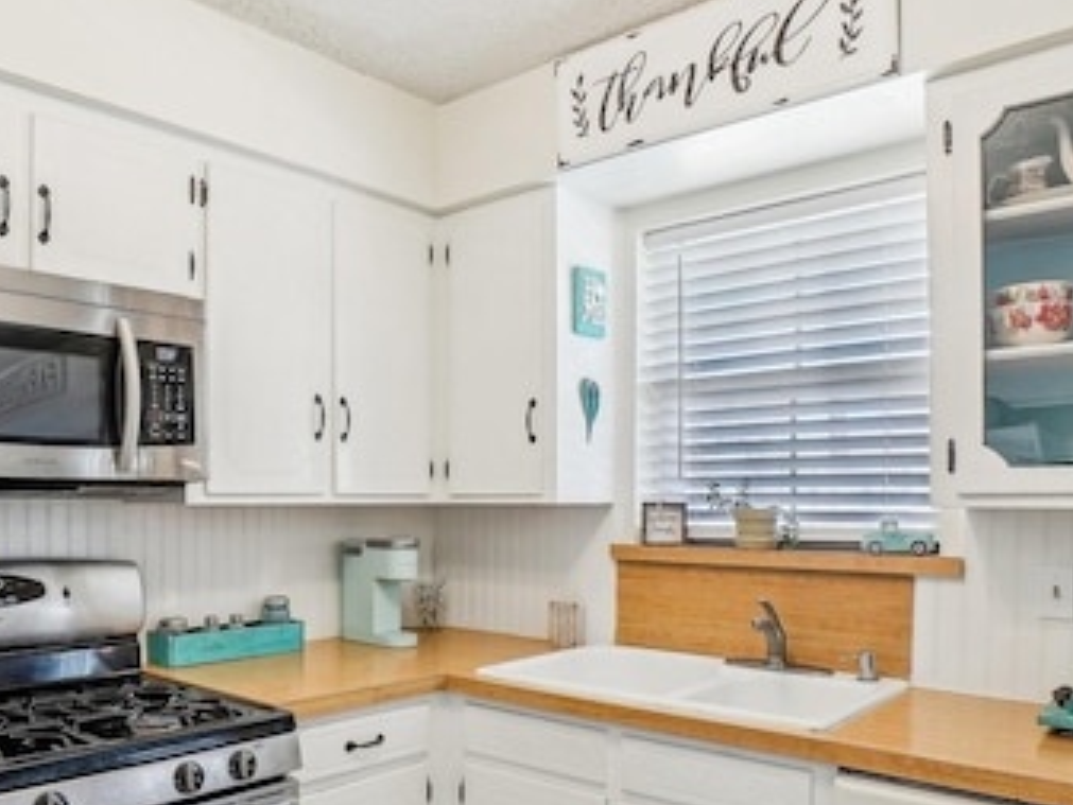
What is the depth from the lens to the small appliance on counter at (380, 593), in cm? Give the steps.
Edge pixels: (380, 538), (380, 647)
Real size across the line of sight ≈ 32.5 cm
Apparent size = 647 - 538 = 109 px
Focal length ≈ 950 px
Distance = focal length · real size / apparent size = 950 · 32.5 / 109 = 283.3 cm
